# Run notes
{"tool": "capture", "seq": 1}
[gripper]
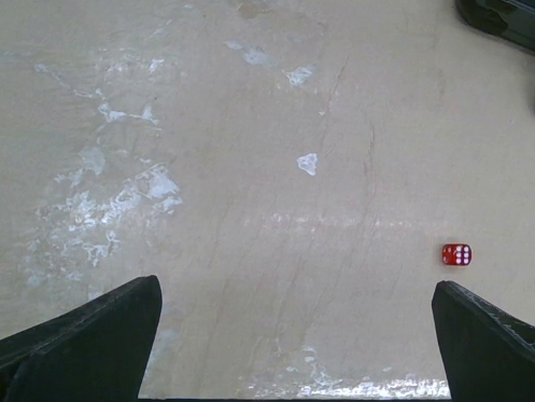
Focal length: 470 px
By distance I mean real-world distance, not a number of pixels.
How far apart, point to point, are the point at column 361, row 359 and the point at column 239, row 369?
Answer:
roughly 9.5 cm
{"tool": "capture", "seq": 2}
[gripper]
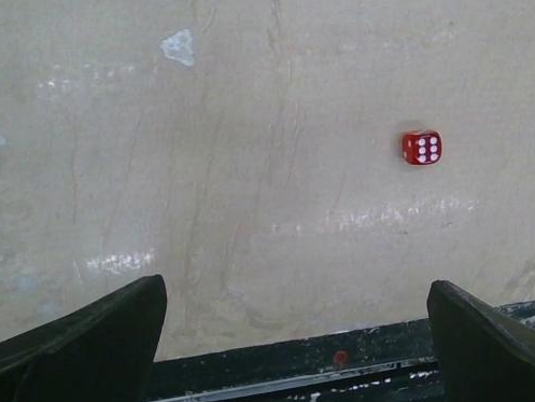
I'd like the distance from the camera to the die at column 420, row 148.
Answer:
I'd say 25.3 cm.
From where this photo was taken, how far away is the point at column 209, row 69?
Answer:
The point at column 209, row 69 sits about 24.9 cm away.
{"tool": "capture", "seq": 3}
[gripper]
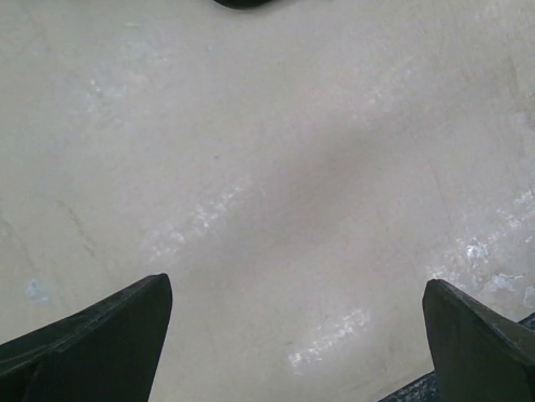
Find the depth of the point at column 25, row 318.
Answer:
The camera is 32.0 cm from the point at column 25, row 318.
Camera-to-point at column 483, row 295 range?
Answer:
Its depth is about 27.2 cm.
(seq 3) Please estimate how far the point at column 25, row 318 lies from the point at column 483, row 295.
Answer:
~29.5 cm
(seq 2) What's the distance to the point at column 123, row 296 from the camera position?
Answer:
The depth is 12.3 cm.
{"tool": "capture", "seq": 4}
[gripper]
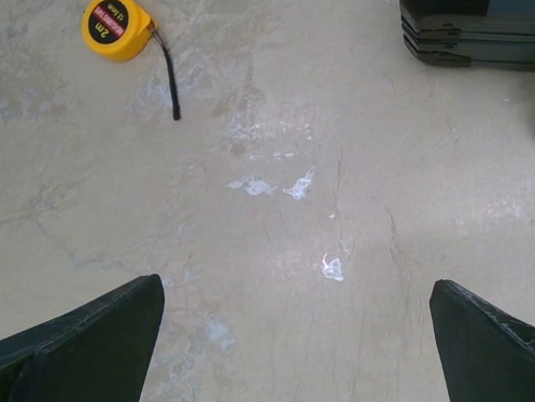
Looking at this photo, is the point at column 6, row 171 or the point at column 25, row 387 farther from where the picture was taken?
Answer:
I think the point at column 6, row 171.
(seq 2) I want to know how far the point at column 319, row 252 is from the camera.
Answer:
Roughly 28.2 cm.
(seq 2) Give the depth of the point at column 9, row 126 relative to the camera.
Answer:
It's roughly 24.8 cm from the lens.
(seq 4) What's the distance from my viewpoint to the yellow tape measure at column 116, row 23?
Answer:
Depth: 41.4 cm.
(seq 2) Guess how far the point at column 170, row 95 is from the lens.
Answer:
That's 25.0 cm.
